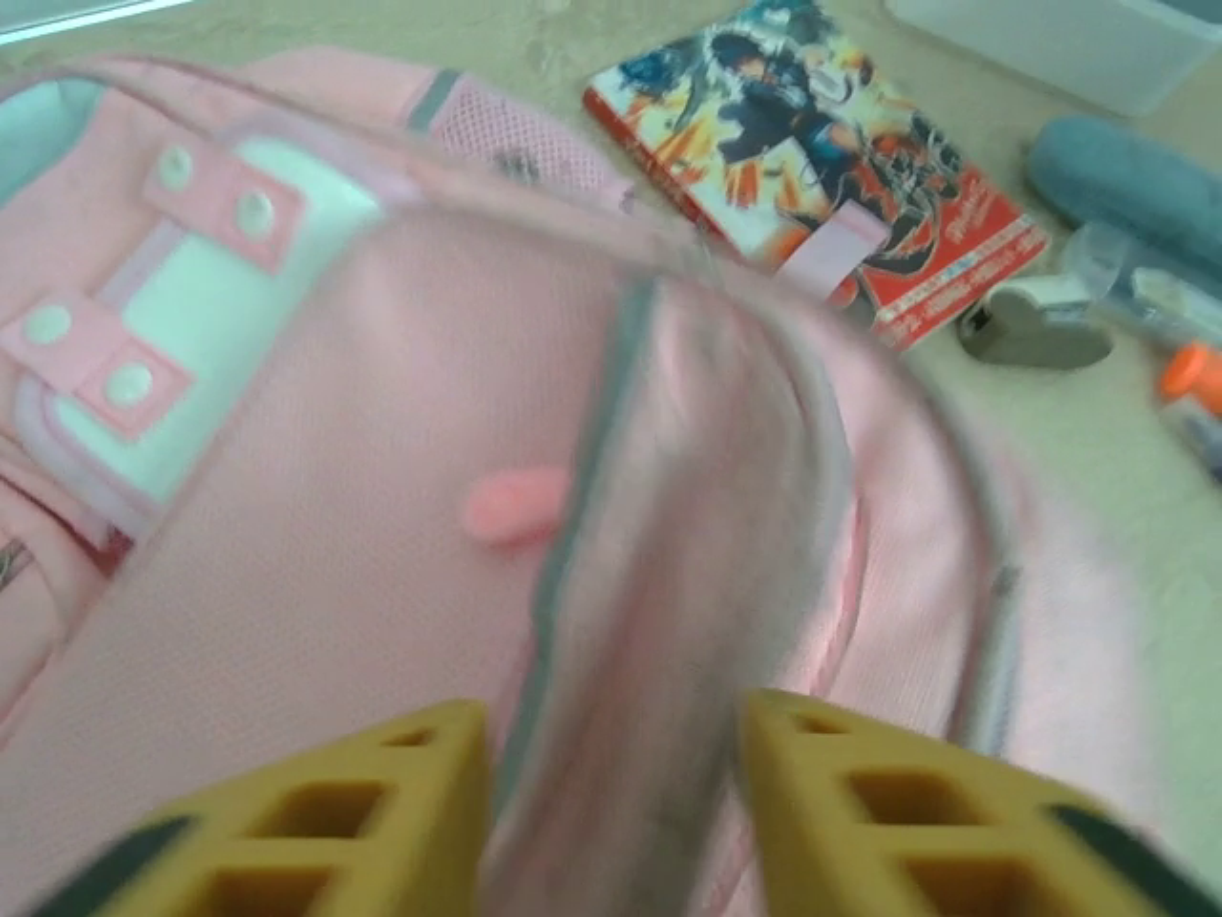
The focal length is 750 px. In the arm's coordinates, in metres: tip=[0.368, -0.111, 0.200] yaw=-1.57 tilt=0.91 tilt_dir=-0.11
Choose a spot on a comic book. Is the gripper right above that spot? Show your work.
Comic book: at (760, 119)
Going straight down, the gripper lands at: (530, 776)
Offset right in the image ≈ 0.099 m
Offset up in the image ≈ 0.309 m
Image right, in the arm's axes = (cos(yaw), sin(yaw)) = (cos(-1.57), sin(-1.57)) = (0.001, -1.000)
Image up, in the arm's axes = (-sin(yaw), cos(yaw)) = (1.000, 0.001)
Move = offset right × image right + offset up × image up = 0.099 × (0.001, -1.000) + 0.309 × (1.000, 0.001) = (0.309, -0.099) m
New position = tip + move = (0.368, -0.111) + (0.309, -0.099) = (0.677, -0.210) m
Distance to move = √(0.309² + (-0.099)²) = 0.324 m
Lined up (within 0.02 m)? 0.324 ≥ 0.02, so no
